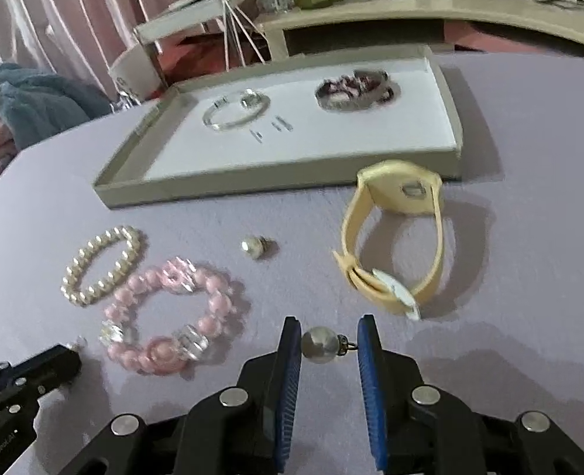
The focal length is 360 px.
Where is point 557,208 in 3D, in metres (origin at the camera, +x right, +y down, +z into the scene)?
(0.163, -0.018, 0.179)

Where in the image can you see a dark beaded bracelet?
(356, 89)

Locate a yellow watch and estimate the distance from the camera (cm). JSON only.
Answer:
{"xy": [392, 241], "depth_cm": 19.7}

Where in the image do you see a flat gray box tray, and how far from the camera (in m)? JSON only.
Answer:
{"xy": [144, 191], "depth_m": 0.270}

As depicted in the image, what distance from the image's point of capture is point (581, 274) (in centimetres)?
14.7

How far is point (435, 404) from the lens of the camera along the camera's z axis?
0.071 metres

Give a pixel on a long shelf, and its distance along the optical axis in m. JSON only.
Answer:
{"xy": [507, 9], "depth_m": 0.502}

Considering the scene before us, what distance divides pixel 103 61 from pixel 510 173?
123.2 centimetres

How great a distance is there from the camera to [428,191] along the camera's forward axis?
178 millimetres

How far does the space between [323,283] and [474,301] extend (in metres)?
0.079

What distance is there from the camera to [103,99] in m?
1.094

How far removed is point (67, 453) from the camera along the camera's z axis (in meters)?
0.155

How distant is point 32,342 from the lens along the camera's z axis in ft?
0.720

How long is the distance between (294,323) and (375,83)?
271mm

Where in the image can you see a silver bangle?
[237,110]

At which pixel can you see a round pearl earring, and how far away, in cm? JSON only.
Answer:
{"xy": [320, 344], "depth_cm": 11.9}

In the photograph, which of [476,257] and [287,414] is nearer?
[287,414]

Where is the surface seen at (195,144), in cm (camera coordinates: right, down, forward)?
(-9.4, -8.9, 33.1)

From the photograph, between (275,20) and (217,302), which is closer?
(217,302)

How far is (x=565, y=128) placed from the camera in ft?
0.733

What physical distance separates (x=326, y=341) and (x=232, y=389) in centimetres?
4.6

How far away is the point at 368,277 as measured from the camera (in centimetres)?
16.4

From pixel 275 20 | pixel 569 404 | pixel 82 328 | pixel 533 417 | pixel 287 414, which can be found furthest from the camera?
pixel 275 20
